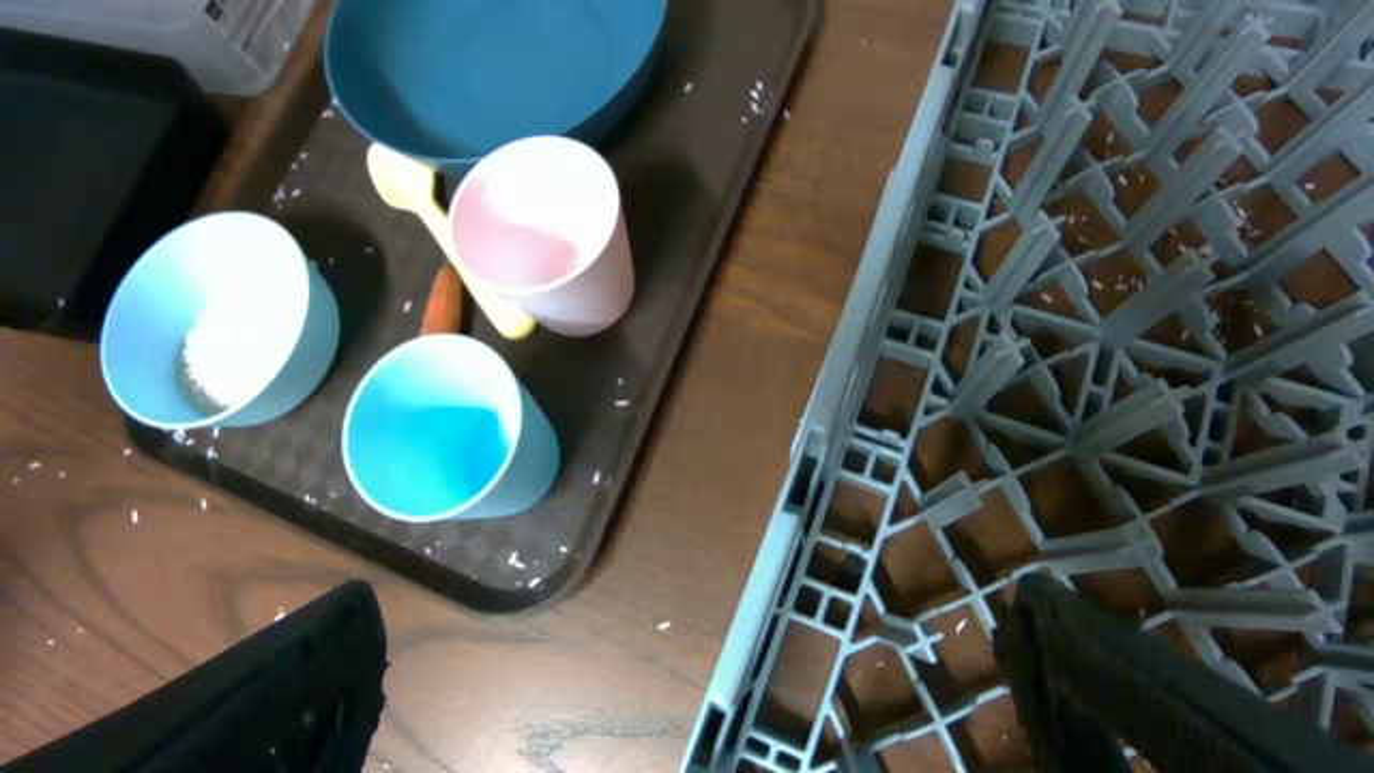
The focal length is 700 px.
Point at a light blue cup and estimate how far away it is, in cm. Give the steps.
Pixel: (226, 260)
Opposite edges: (106, 321), (338, 321)
Span in the image = 338 - 106 = 232 px
Actual span ≈ 11.9 cm
Depth = focal length * actual span / span in the image = 700 * 11.9 / 232 = 35.9 cm
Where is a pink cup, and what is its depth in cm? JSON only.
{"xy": [537, 217], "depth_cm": 34.2}
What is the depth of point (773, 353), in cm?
35.7
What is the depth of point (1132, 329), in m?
0.296
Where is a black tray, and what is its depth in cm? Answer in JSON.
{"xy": [503, 565], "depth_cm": 34.2}
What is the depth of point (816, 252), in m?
0.369
